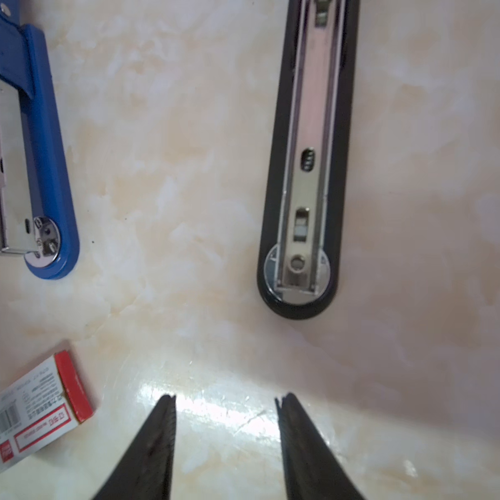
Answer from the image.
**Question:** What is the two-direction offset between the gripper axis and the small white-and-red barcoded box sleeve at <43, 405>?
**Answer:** 10.5 centimeters left; 6.1 centimeters down

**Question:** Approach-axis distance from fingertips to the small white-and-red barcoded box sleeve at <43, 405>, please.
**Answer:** 4.7 centimeters

